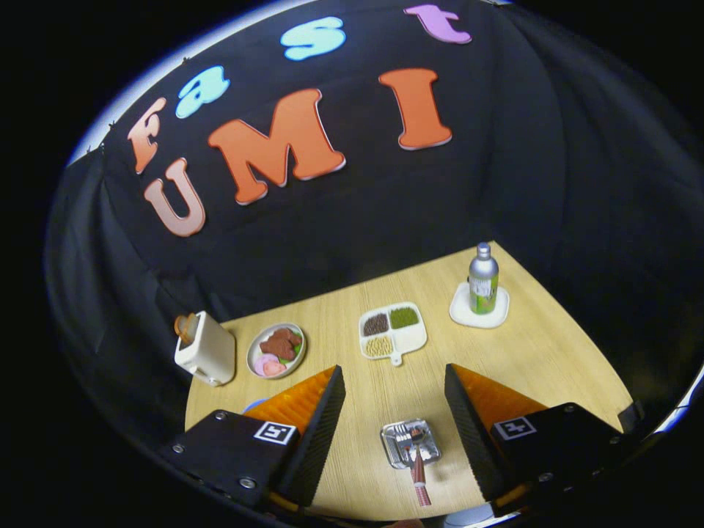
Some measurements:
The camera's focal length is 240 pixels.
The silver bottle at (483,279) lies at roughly 39 cm from the camera.
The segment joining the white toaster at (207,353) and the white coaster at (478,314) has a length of 71 cm.
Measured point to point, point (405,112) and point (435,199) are 31 cm apart.
